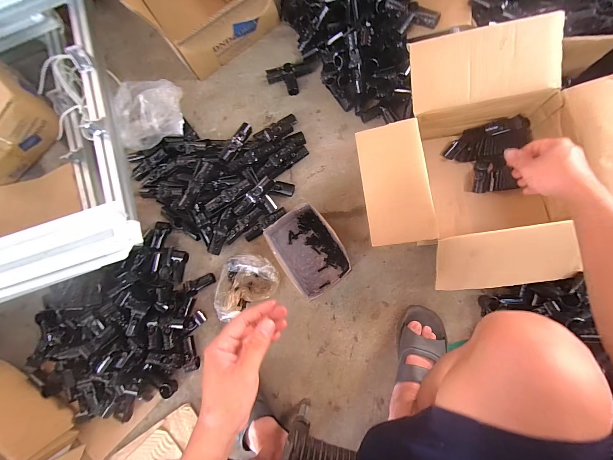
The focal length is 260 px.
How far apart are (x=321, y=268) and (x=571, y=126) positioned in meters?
0.625

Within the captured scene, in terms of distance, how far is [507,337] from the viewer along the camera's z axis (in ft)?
0.867

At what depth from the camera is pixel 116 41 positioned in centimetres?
84.7

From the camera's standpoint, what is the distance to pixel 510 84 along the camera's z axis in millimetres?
565

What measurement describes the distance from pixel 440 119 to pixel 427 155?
0.110 metres

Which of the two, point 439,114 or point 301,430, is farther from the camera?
point 439,114

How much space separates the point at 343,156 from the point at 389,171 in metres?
0.190

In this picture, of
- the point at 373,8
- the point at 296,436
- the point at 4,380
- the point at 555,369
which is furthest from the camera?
the point at 4,380

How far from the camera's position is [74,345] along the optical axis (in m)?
0.677

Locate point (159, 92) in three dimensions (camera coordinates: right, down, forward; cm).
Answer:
(-41.5, -38.8, 74.8)

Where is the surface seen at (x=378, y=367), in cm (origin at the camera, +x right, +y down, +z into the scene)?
(17.5, 33.3, 64.2)

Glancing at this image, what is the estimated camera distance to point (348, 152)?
72.9 centimetres

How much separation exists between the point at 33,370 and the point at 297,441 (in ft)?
2.742

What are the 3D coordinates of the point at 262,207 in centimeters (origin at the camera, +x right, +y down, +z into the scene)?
(-11.5, -6.0, 69.7)

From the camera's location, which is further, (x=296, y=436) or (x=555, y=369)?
(x=296, y=436)

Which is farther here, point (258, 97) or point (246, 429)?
point (258, 97)

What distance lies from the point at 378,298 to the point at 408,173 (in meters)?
0.312

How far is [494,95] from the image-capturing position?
0.573m

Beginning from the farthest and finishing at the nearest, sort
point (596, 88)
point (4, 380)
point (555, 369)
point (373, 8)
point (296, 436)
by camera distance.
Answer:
point (4, 380)
point (373, 8)
point (596, 88)
point (296, 436)
point (555, 369)

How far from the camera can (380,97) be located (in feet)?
2.354

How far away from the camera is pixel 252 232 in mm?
699

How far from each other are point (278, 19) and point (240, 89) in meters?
0.268

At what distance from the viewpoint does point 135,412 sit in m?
0.699
